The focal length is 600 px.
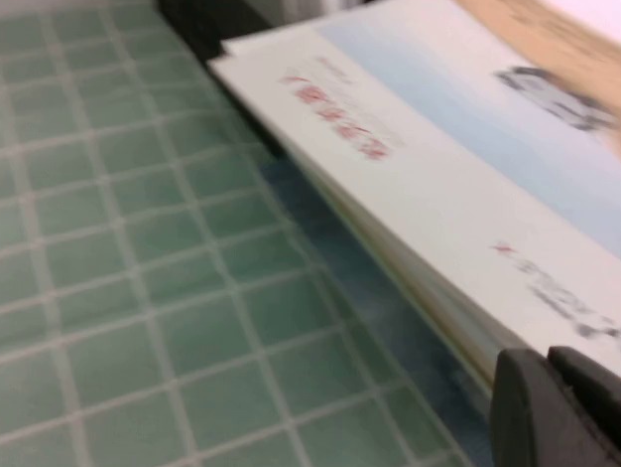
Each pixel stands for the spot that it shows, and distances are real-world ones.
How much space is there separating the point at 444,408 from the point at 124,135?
0.287 metres

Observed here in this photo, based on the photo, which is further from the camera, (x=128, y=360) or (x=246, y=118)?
(x=246, y=118)

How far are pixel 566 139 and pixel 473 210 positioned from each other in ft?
0.204

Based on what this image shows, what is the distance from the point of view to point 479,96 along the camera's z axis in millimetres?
268

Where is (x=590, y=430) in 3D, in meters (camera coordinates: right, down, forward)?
(0.039, 0.027, 0.084)

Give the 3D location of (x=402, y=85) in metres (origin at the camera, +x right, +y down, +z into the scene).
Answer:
(0.041, -0.066, 0.272)

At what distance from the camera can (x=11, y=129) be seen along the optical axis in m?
0.424

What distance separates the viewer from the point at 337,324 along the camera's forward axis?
336mm

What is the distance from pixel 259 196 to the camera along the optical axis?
39.7cm

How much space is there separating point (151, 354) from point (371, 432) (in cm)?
12.2

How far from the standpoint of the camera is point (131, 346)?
32.4 centimetres

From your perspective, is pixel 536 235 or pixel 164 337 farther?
pixel 164 337

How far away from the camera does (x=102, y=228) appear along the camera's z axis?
37.5 cm

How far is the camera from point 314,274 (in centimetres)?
35.7

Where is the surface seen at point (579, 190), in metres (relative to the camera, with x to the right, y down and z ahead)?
(0.102, -0.016, 0.229)

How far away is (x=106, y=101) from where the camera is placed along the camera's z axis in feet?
1.471

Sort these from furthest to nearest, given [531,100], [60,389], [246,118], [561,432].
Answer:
[246,118] → [60,389] → [531,100] → [561,432]

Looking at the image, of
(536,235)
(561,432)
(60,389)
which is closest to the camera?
(561,432)

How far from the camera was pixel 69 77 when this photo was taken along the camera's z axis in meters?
0.469

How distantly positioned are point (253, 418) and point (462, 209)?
0.154m

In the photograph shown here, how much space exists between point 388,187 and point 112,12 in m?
0.394

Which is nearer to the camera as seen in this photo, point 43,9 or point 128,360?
point 128,360

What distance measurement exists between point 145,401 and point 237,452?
54 mm
